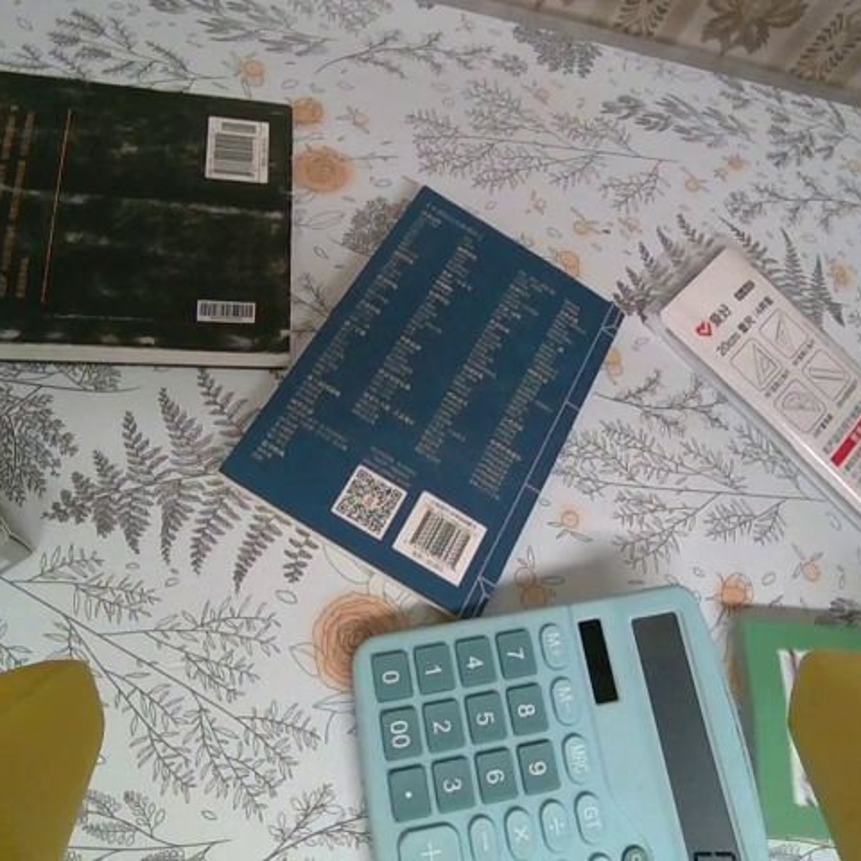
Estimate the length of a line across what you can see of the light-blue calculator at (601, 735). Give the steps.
True size ≈ 14.7 cm
Edges: (362, 761), (738, 721)
Size in the image = sqrt((738 - 362)^2 + (761 - 721)^2) = 378 px
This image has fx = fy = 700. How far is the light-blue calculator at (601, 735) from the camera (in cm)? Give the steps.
Depth = focal length * true size / size in the image = 700 * 14.7 / 378 = 27.2 cm
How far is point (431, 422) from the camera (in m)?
0.322
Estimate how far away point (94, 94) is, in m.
0.336
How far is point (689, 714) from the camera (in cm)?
27.2
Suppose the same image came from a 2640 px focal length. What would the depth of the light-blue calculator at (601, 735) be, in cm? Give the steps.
Depth = focal length * true size / size in the image = 2640 * 14.7 / 378 = 102.7 cm
